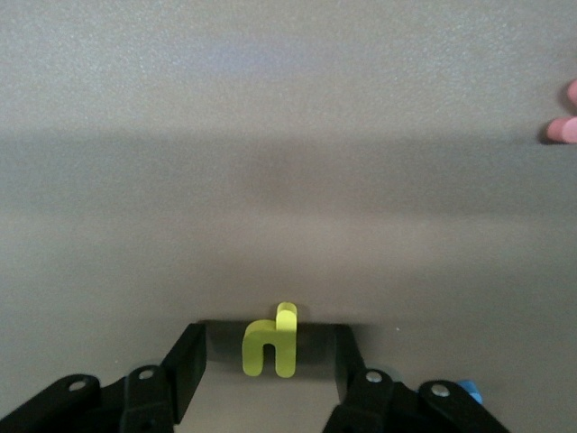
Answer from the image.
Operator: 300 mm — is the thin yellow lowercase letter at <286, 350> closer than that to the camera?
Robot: yes
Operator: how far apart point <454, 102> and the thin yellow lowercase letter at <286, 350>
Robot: ~114 mm
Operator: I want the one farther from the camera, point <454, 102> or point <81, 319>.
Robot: point <81, 319>
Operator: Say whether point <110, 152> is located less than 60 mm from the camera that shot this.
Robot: no
